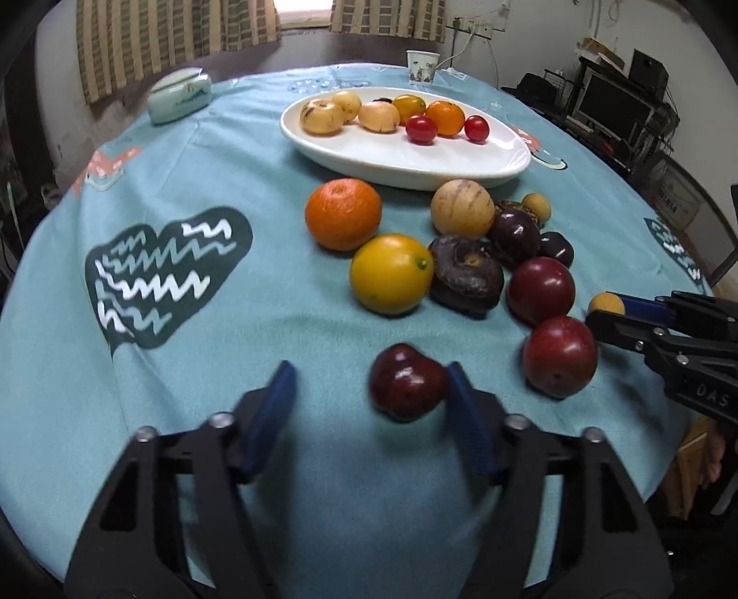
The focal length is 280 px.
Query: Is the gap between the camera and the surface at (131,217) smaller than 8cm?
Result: nope
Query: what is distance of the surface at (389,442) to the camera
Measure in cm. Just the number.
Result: 10.3
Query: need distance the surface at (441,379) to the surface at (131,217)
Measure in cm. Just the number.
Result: 27.1
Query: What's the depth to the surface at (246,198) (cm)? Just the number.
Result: 19.8
